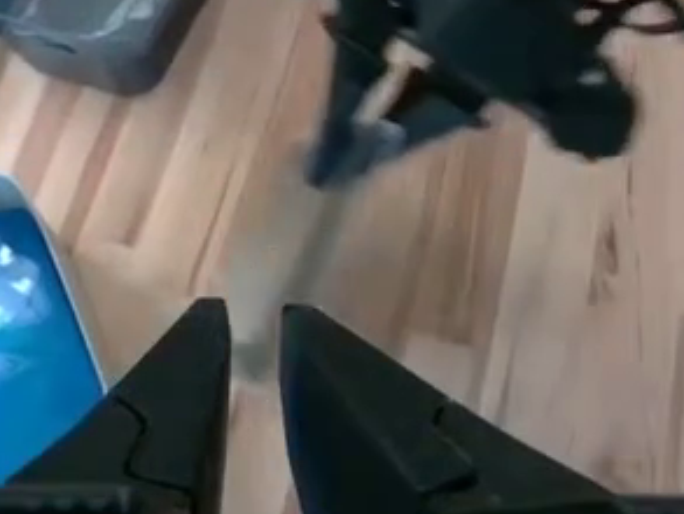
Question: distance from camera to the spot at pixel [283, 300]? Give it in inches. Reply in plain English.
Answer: The spot at pixel [283, 300] lies at roughly 18.6 inches from the camera.

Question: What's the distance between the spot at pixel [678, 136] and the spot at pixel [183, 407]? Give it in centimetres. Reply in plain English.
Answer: The spot at pixel [678, 136] and the spot at pixel [183, 407] sit about 48.2 centimetres from each other.

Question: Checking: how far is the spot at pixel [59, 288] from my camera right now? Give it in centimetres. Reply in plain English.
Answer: Along the camera's viewing axis, the spot at pixel [59, 288] is 43.1 centimetres out.

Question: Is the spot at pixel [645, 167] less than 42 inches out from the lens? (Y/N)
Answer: Y.

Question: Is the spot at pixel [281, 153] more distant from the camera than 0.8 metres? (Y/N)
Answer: N.

